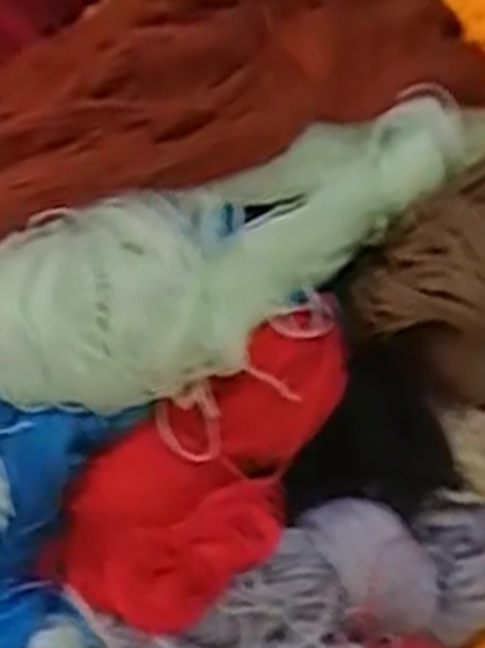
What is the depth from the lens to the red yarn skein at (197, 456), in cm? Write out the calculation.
Edge pixels: (49, 577), (335, 324)
True size across the view: about 16.8 cm
Size in pixels = sqrt((335 - 49)^2 + (577 - 324)^2) = 382 px
Focal length: about 1210 px
Depth = focal length * true size / size in pixels = 1210 * 16.8 / 382 = 53.2 cm
